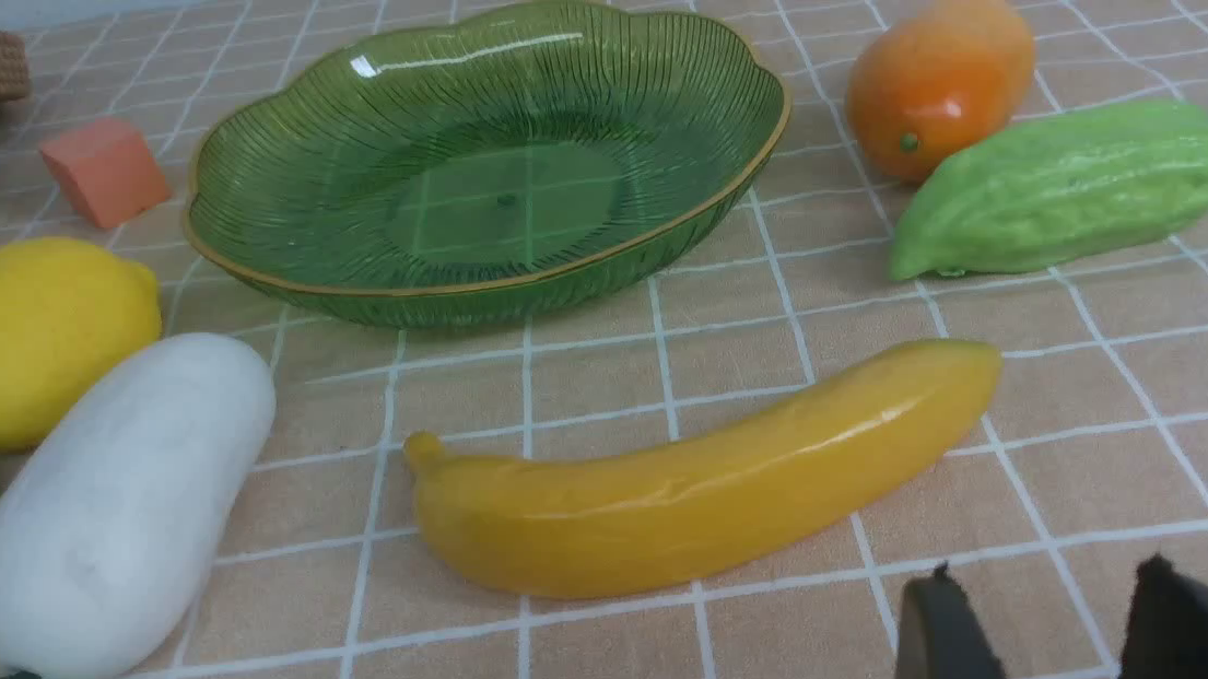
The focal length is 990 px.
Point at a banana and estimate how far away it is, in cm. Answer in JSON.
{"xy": [693, 481], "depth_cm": 25.6}
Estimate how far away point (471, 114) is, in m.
0.495
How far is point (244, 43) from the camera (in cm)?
62.5
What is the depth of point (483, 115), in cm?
49.5
